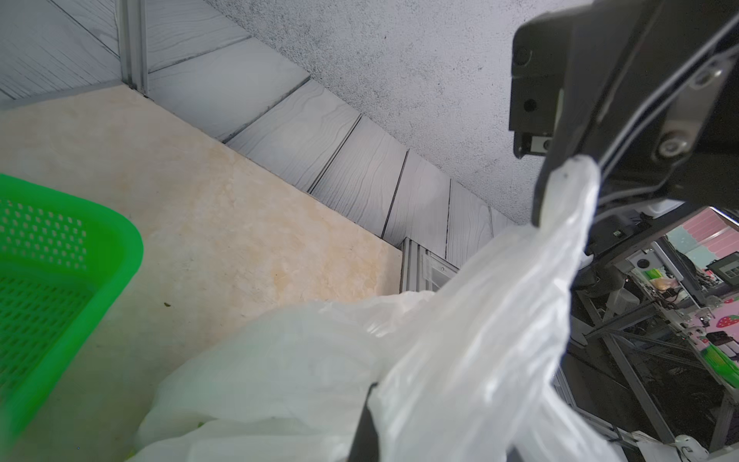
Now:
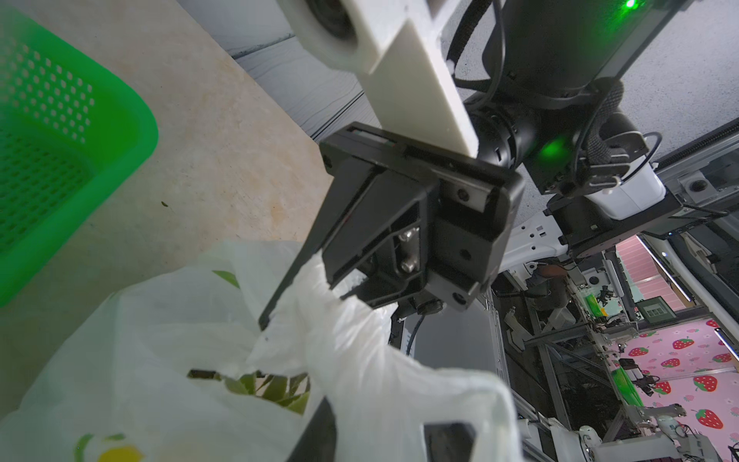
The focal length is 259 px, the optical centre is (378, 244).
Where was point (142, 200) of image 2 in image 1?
[146, 307]
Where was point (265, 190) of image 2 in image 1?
[265, 260]
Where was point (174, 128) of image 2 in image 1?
[172, 226]
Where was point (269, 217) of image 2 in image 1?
[273, 286]
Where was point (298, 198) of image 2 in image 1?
[301, 257]
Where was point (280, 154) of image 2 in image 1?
[277, 219]
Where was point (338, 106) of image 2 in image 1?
[325, 156]
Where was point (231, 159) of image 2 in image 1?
[228, 239]
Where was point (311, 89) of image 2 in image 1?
[298, 149]
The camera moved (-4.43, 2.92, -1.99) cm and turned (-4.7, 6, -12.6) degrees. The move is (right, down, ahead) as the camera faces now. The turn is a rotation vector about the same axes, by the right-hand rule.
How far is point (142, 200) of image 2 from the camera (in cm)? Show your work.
Match in image 1: (146, 307)
Lens distortion: small
Corrected for the turn = (146, 307) rotated by (4.7, -6, 12.6) degrees = (87, 231)
Parallax in x = 87 - 142 = -55 px
Pixels from centre = 87 - 378 = -291 px
Depth = (focal length * move right - pixels from centre * move ahead) / parallax = (259 * (-4.43) - (-291) * (-1.99)) / (-55) = (-1147.37 - 579.09) / (-55) = -1726.46 / (-55) = 31.4 cm
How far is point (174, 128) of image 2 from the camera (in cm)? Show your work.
Match in image 1: (172, 226)
Lens distortion: small
Corrected for the turn = (172, 226) rotated by (4.7, -6, 12.6) degrees = (132, 149)
Parallax in x = 132 - 174 = -42 px
Pixels from centre = 132 - 378 = -246 px
Depth = (focal length * move right - pixels from centre * move ahead) / parallax = (259 * (-4.43) - (-246) * (-1.99)) / (-42) = (-1147.37 - 489.54) / (-42) = -1636.91 / (-42) = 39.0 cm
